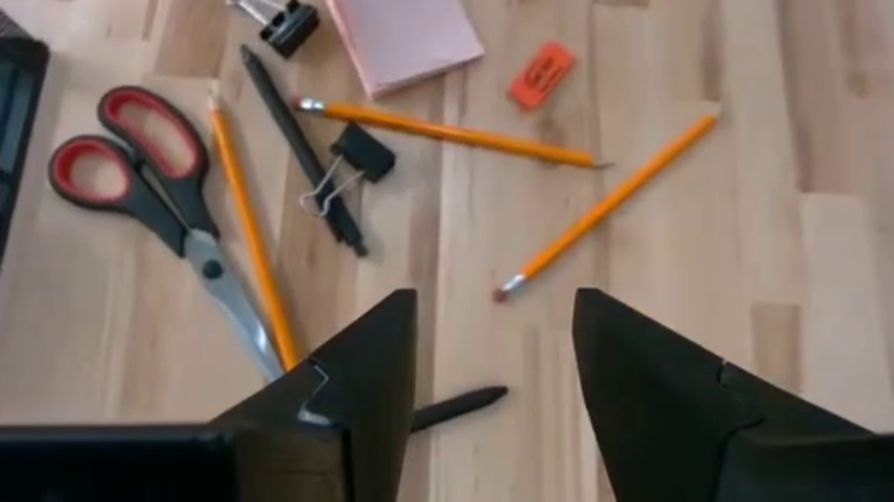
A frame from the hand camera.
Gripper needs to go left or right to reach the short dark pen near 453,411? left
Up or down from the gripper's aim in the wrist cam: how far to the short dark pen near 453,411 (mm)? Roughly is fine. Spell it out. down by one hundred thirty-nine millimetres
If the gripper moves 76 millimetres in the direction it points, is it still short of the short dark pen near 453,411, or not? (yes/no) yes
